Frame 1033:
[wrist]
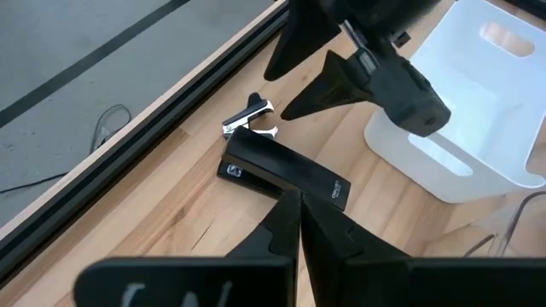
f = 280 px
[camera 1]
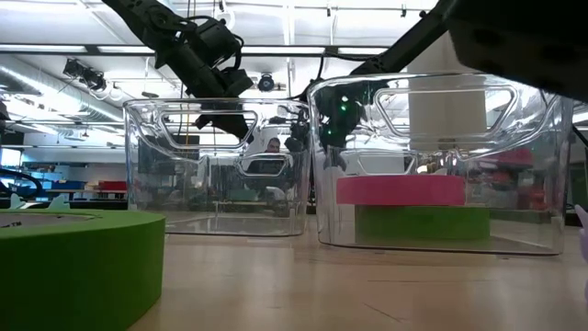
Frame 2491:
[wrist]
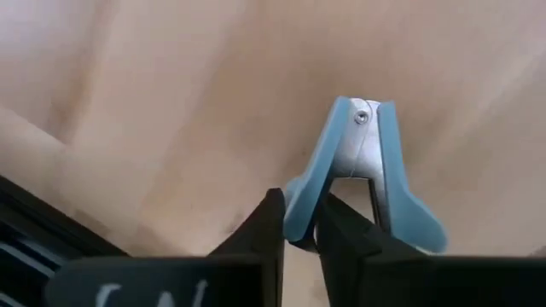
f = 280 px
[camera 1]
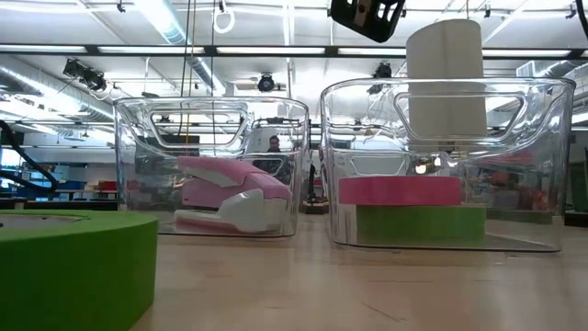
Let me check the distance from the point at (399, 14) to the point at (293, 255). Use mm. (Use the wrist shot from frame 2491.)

~112 mm

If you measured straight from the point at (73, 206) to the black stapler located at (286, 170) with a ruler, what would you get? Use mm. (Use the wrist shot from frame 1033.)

~181 mm

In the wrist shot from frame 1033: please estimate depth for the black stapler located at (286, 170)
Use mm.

~227 mm

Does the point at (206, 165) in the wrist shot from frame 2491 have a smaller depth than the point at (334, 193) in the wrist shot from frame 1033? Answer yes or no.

yes

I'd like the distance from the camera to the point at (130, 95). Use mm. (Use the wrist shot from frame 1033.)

~1301 mm

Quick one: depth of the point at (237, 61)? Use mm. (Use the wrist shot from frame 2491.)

~107 mm

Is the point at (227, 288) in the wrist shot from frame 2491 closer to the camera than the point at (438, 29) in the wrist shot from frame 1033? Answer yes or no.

yes

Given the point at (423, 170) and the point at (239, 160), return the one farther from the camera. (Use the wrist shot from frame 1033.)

the point at (423, 170)

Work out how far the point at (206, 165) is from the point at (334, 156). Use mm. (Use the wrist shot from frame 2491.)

~62 mm

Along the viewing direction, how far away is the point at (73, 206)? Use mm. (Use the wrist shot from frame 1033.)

~230 mm

